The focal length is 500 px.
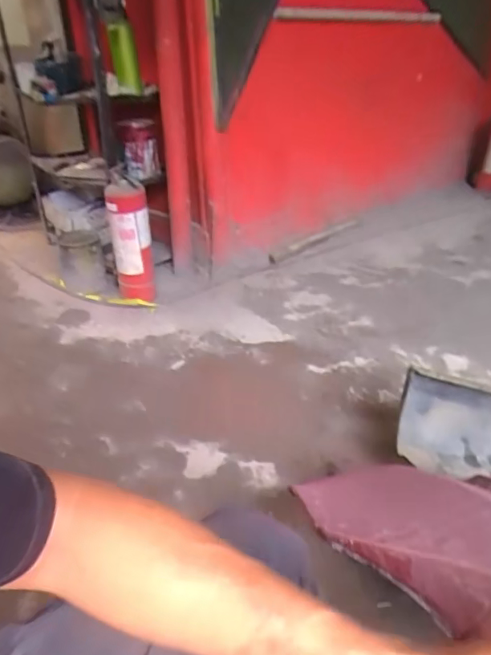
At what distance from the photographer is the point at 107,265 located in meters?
1.929

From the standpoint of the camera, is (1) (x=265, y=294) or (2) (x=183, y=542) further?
(1) (x=265, y=294)

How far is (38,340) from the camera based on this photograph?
1.583m

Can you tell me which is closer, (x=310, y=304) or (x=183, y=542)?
(x=183, y=542)

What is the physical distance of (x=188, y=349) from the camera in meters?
1.535

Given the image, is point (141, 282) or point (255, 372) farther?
point (141, 282)

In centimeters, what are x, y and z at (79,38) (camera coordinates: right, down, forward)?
(-65.9, -114.6, 196.9)

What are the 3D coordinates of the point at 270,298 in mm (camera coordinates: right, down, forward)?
(91, -105, 1796)

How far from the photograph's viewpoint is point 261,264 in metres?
2.031

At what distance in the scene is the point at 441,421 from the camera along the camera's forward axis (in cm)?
102.1

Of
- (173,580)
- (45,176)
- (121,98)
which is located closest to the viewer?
(173,580)

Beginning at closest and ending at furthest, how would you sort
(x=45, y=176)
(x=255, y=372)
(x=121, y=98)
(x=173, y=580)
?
(x=173, y=580)
(x=255, y=372)
(x=121, y=98)
(x=45, y=176)

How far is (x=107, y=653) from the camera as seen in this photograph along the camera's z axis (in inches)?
14.27

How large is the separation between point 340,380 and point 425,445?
15.09 inches

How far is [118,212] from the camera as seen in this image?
5.175ft

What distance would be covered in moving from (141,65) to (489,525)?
69.48 inches

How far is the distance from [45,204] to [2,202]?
1.419ft

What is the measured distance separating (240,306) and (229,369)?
0.339 metres

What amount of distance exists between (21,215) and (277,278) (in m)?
1.348

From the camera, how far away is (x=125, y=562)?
31.3 cm

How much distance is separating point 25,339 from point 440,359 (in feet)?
4.243

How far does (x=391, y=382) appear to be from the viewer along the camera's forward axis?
1.360 m

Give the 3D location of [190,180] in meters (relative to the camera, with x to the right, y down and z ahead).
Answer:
(-0.198, -0.528, 1.785)
